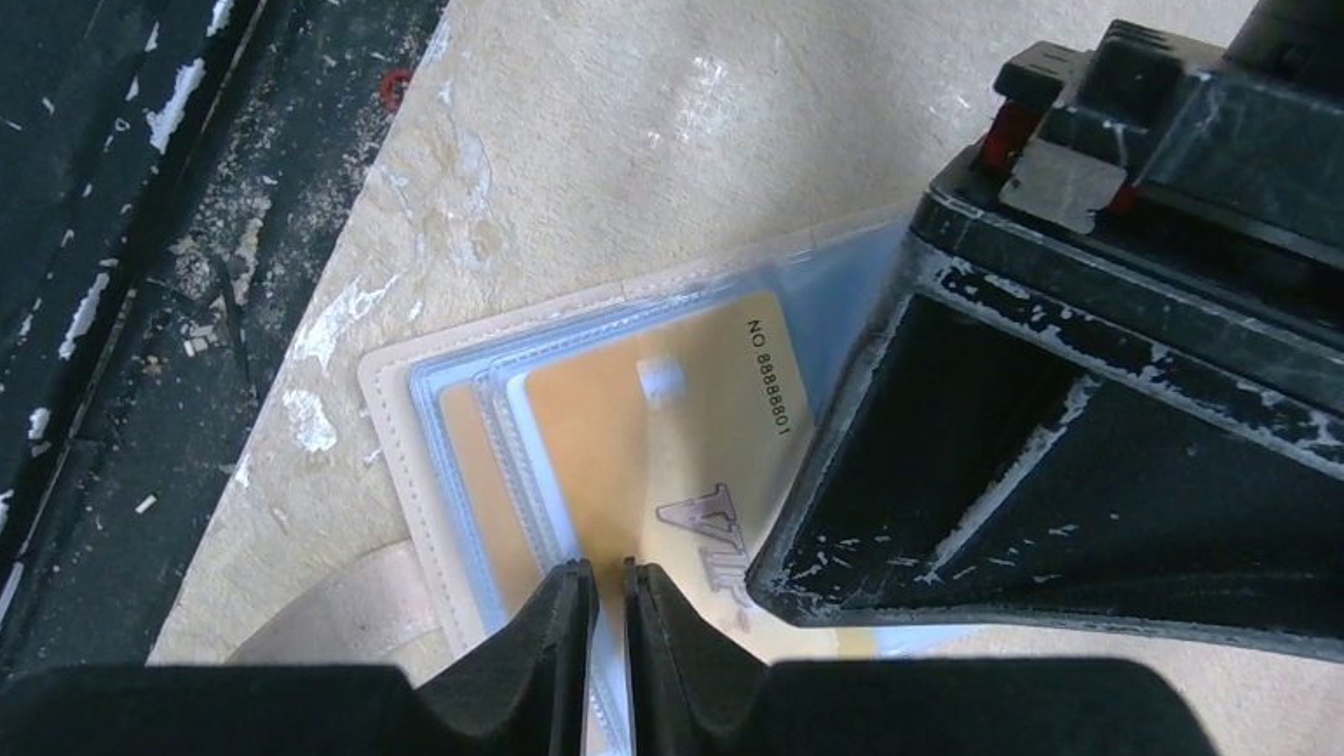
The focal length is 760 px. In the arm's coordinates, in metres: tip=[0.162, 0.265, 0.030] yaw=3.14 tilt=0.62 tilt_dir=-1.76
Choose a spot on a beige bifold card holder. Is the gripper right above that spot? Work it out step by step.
Beige bifold card holder: pixel (597, 417)
Going straight down, the gripper lands at: (600, 576)
Offset right in the picture ≈ -0.001 m
Offset up in the picture ≈ 0.033 m
Picture right, in the arm's axes = (cos(yaw), sin(yaw)) = (cos(3.14), sin(3.14)) = (-1.000, 0.002)
Picture up, in the arm's axes = (-sin(yaw), cos(yaw)) = (-0.002, -1.000)
Move = offset right × picture right + offset up × picture up = -0.001 × (-1.000, 0.002) + 0.033 × (-0.002, -1.000) = (0.001, -0.033) m
Target = tip + move = (0.162, 0.265) + (0.001, -0.033) = (0.163, 0.232) m
Distance to move = √(0.001² + (-0.033)²) = 0.033 m
Lined up (within 0.02 m)? 0.033 ≥ 0.02, so no
